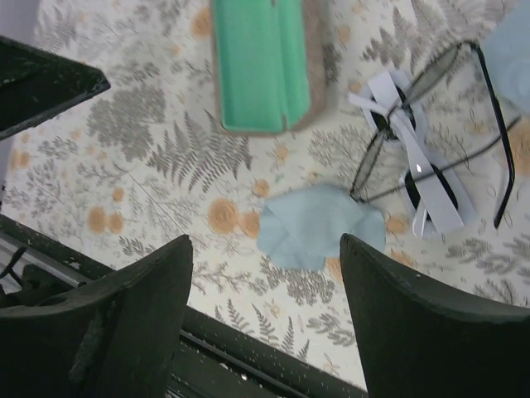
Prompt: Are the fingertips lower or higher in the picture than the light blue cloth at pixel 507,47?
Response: In the picture, the fingertips appear lower than the light blue cloth at pixel 507,47.

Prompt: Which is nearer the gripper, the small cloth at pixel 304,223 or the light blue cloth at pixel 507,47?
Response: Looks like the small cloth.

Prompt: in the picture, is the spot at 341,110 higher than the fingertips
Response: Yes.

